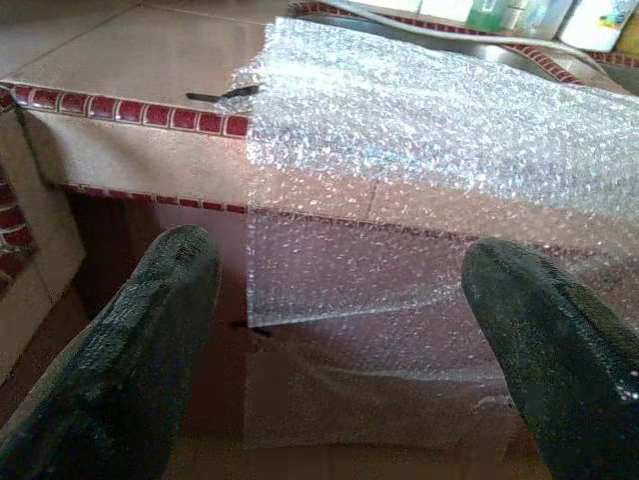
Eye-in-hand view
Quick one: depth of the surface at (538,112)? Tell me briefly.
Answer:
Roughly 351mm.
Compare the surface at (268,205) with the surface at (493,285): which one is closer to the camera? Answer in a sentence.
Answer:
The surface at (493,285) sits closer.
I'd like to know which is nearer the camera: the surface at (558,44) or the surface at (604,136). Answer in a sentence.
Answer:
The surface at (604,136) is nearer the lens.
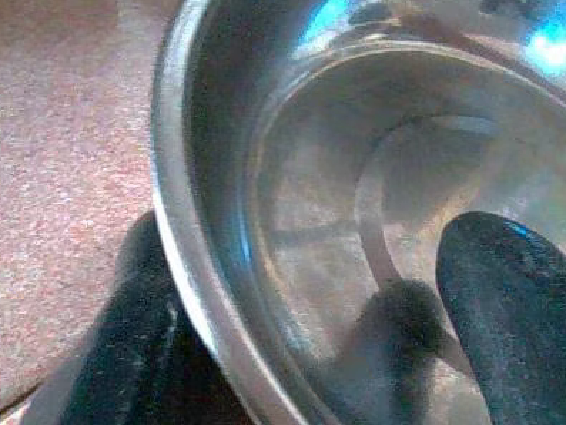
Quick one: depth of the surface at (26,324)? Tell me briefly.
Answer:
Roughly 95mm.
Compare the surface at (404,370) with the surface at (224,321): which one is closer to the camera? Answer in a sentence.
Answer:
The surface at (224,321) sits closer.
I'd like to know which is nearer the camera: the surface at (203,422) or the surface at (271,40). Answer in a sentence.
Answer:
The surface at (203,422) is nearer the lens.
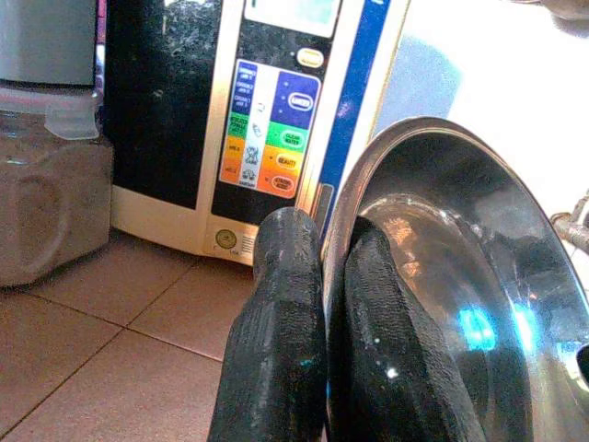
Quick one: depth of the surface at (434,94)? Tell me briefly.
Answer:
Roughly 426mm.
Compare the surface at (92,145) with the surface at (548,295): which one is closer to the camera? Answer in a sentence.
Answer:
The surface at (548,295) sits closer.
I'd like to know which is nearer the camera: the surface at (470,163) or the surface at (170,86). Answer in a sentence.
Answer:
The surface at (470,163) is nearer the lens.
